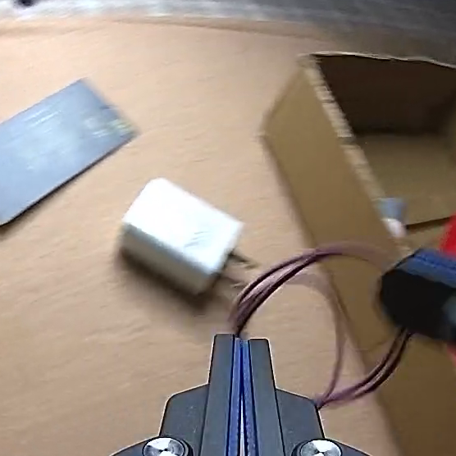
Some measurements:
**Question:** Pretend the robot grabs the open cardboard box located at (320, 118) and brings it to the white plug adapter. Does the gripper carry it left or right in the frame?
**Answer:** left

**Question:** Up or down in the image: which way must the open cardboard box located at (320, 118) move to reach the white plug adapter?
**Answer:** down

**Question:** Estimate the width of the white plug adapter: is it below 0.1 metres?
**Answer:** yep

